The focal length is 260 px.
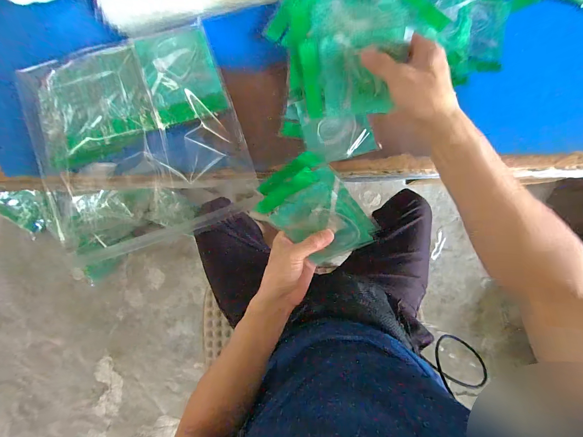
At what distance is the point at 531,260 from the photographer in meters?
0.28

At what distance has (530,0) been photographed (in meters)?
0.42

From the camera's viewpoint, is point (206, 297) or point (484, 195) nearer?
point (484, 195)

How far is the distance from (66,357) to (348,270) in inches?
57.25

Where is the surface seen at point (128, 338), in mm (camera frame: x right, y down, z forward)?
(-783, 579, 1232)

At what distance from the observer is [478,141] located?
265 mm

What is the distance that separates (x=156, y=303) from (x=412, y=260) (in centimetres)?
127.0

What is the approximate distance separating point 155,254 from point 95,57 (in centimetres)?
110.0

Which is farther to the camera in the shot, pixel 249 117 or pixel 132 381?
pixel 132 381

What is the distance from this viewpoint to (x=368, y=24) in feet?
1.00

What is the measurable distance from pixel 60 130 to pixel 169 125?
15.9cm

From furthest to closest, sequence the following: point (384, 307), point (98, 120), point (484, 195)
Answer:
point (384, 307), point (98, 120), point (484, 195)

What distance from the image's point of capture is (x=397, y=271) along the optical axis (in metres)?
0.60

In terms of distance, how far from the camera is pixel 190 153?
1.276ft

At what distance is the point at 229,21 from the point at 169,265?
1244 millimetres

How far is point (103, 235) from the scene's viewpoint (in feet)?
3.33

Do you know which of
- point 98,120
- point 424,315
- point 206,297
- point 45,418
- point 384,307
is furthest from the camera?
point 45,418

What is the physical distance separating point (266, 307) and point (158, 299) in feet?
4.03

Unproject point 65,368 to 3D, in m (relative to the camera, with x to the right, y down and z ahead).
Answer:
(-1.086, 0.724, 1.231)

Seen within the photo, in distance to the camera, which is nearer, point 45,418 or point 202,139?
point 202,139

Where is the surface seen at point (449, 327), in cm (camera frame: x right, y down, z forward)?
(64.0, 44.5, 103.8)

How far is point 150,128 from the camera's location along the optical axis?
387mm

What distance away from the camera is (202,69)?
0.39m
